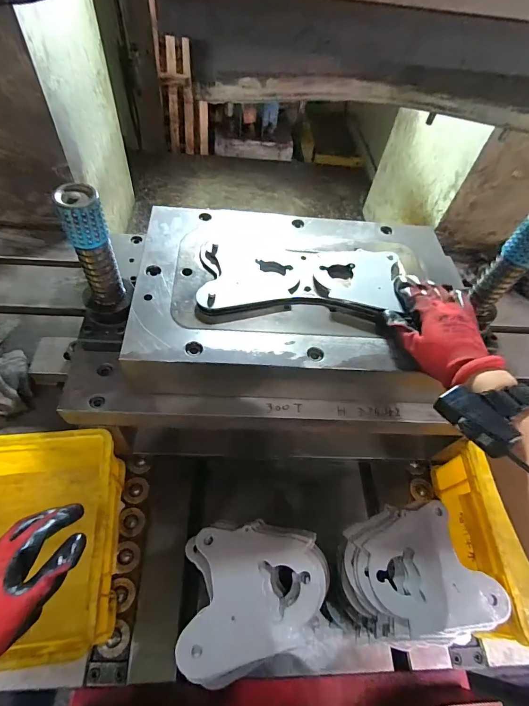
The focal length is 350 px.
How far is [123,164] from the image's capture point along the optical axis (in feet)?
4.345

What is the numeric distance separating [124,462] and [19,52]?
31.84 inches

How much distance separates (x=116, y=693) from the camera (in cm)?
51.7

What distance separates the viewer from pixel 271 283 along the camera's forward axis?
0.504 metres

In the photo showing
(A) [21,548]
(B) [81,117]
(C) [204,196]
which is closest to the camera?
(A) [21,548]

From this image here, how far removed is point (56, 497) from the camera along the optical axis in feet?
1.967

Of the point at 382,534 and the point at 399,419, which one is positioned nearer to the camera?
the point at 382,534

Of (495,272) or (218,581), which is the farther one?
(495,272)

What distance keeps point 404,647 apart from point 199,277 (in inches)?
24.68

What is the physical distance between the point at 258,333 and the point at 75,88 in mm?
926

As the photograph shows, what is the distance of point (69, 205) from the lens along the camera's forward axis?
15.10 inches

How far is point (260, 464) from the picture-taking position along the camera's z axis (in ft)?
2.006

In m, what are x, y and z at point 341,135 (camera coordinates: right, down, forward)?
(0.454, -1.283, 2.235)

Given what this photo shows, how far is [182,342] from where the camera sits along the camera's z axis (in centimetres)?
43.7

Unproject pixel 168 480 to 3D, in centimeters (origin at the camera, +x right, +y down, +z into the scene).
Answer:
(-16.4, 21.8, 58.0)

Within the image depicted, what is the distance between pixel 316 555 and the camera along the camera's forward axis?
0.403 m

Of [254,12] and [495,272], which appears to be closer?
[254,12]

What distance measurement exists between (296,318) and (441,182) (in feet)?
2.685

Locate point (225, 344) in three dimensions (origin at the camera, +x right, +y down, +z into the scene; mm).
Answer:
(-50, -9, 444)

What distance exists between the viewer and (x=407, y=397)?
0.506 meters

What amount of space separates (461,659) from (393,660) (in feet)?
0.365

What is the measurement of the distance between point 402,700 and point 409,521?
0.359 m

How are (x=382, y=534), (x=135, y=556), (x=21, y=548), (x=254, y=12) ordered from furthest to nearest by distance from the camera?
(x=135, y=556) → (x=382, y=534) → (x=21, y=548) → (x=254, y=12)
